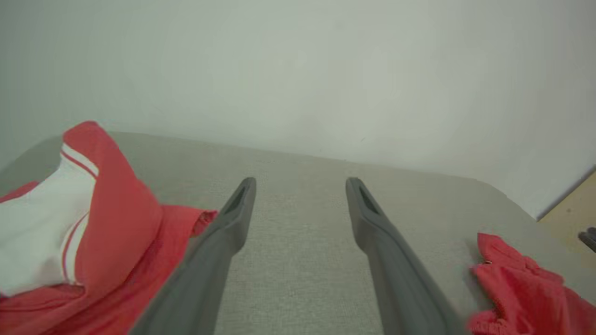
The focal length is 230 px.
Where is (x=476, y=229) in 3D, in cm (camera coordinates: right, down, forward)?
(32.4, 12.4, 39.9)

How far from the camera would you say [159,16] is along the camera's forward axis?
0.411 m

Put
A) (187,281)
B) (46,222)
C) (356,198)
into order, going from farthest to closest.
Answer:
(46,222) → (356,198) → (187,281)

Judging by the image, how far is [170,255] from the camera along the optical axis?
0.202m

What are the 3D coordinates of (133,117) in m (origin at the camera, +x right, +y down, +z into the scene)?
(-0.363, -0.096, 0.505)

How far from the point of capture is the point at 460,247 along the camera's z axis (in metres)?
0.344

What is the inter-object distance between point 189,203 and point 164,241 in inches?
2.83

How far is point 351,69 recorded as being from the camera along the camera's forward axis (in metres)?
0.534

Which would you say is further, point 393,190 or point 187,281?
point 393,190

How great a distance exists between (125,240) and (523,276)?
43.4 cm

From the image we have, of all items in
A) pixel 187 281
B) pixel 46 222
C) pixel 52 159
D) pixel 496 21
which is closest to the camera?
pixel 187 281

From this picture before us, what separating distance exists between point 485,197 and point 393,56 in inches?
16.11

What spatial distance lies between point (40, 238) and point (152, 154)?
19.6 centimetres

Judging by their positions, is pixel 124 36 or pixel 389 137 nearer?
pixel 124 36

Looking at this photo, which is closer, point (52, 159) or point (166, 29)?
point (52, 159)

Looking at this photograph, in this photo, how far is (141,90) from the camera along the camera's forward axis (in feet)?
1.561

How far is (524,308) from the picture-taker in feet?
0.844

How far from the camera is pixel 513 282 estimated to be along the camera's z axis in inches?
10.71

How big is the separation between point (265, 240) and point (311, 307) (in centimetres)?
8.4

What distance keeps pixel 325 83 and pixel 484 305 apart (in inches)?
18.98

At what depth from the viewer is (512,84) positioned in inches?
25.59

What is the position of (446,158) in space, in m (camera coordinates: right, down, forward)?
(0.514, -0.006, 0.772)

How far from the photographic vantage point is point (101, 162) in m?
0.198
